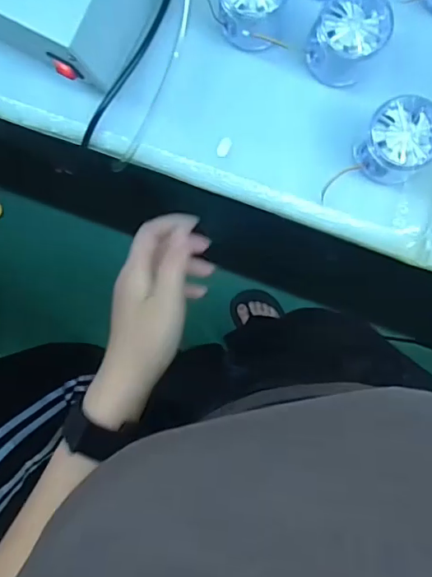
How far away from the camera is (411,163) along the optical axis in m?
0.37

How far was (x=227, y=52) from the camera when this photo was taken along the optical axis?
1.372ft

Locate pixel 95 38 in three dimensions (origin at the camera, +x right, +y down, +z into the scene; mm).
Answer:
(-94, -195, 366)

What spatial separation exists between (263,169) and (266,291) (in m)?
0.73

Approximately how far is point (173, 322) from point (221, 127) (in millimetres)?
214

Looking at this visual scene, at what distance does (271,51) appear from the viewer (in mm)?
425

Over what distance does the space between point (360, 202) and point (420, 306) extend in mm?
792

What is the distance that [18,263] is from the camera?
1.34 metres

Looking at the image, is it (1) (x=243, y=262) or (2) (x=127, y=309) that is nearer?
(2) (x=127, y=309)

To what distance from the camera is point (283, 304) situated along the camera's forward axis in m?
1.14

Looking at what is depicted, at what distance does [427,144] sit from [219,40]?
0.636 ft

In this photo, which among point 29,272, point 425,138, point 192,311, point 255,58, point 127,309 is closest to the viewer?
point 127,309

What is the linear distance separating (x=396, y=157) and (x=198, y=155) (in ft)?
0.55

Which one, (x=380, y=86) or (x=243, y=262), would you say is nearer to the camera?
(x=380, y=86)

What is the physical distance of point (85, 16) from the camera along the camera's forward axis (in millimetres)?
340

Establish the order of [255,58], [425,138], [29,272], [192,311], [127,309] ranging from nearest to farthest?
[127,309]
[425,138]
[255,58]
[192,311]
[29,272]

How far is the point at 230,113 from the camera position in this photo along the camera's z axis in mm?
431

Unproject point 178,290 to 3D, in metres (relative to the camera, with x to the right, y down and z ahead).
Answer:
(-0.023, 0.001, 0.301)

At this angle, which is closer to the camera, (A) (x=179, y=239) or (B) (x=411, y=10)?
(A) (x=179, y=239)

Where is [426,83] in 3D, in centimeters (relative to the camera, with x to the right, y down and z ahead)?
(18.2, -17.7, 42.3)

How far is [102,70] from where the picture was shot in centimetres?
40.8

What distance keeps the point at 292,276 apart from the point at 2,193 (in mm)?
772

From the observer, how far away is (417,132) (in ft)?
1.24
